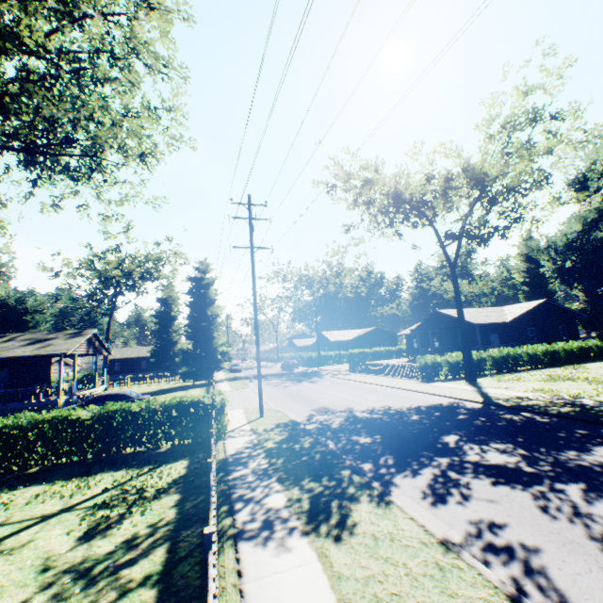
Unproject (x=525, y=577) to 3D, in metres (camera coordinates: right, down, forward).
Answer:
(3.04, 3.74, 4.09)

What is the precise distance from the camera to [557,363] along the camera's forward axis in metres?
27.9

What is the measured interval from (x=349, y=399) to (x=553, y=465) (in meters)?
11.6

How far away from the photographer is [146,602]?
4172mm

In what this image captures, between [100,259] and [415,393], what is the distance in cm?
3559

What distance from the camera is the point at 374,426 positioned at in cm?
1207

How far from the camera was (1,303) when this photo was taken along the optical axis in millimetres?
49125

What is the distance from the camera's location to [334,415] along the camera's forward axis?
14664 millimetres

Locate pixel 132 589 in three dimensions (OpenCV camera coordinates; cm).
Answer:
(-249, 423, 443)

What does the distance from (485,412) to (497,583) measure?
34.6ft

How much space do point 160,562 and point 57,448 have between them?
7.77 meters

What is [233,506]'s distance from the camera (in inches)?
253

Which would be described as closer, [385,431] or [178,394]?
[385,431]

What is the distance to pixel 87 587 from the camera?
455cm

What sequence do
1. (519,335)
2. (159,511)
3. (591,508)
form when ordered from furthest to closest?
(519,335) → (159,511) → (591,508)

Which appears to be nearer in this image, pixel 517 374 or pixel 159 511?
pixel 159 511

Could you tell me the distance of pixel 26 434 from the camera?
9.95 m

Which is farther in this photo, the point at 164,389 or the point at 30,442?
the point at 164,389

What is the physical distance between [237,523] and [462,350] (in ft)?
69.1

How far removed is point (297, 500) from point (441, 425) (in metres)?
7.39

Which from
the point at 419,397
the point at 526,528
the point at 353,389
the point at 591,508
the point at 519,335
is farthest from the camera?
the point at 519,335

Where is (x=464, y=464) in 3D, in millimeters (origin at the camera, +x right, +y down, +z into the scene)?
(4190, 4215, 7773)

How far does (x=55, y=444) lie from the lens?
33.2 ft
